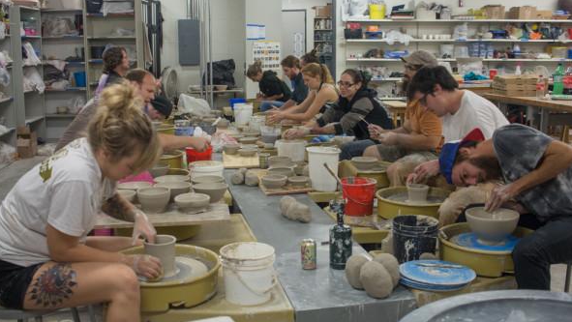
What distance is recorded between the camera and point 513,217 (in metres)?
2.28

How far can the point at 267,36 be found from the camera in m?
9.58

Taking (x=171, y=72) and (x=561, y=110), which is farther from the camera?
(x=171, y=72)

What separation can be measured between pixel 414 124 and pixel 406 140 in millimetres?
155

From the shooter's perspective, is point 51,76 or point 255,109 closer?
point 255,109

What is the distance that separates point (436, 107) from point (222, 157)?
1.71 meters

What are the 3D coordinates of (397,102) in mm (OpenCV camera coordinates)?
(1658, -865, 8599)

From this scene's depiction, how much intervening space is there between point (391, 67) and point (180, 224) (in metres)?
9.36

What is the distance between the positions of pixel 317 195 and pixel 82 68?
7.22 meters

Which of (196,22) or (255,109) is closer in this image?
(255,109)

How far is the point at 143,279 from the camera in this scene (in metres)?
1.88

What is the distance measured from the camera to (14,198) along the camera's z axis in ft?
6.22

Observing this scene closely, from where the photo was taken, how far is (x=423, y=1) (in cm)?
1087

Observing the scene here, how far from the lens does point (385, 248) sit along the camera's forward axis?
2.34 meters

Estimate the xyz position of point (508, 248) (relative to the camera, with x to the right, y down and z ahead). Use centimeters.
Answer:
(86, 34, 223)

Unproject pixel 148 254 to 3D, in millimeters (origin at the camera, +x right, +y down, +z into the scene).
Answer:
(-468, 319, 1961)

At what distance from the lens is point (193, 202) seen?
95.8 inches

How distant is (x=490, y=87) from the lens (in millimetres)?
8118

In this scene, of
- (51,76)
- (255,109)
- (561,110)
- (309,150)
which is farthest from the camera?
(51,76)

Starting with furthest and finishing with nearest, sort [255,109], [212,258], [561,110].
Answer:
1. [255,109]
2. [561,110]
3. [212,258]

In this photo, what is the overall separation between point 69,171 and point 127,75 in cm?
228

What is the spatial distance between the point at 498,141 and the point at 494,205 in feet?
0.86

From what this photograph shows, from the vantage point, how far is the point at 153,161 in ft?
6.17
